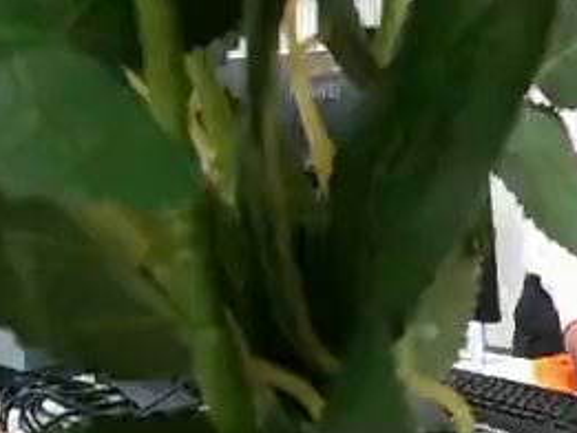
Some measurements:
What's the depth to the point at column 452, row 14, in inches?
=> 3.1
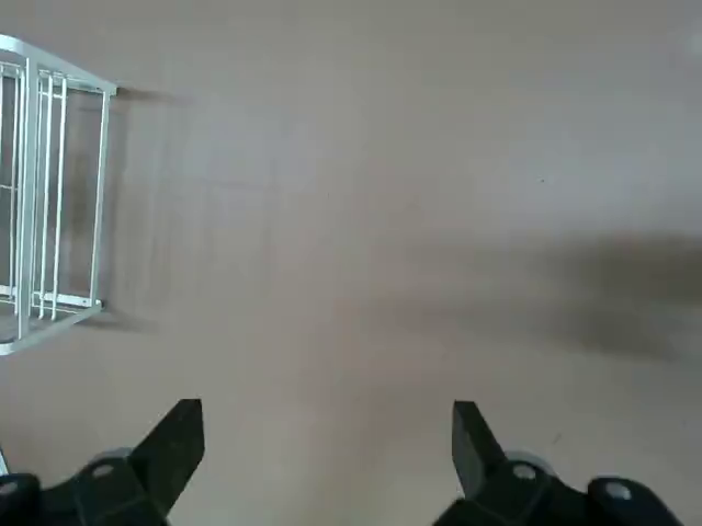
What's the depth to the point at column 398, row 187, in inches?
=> 23.5
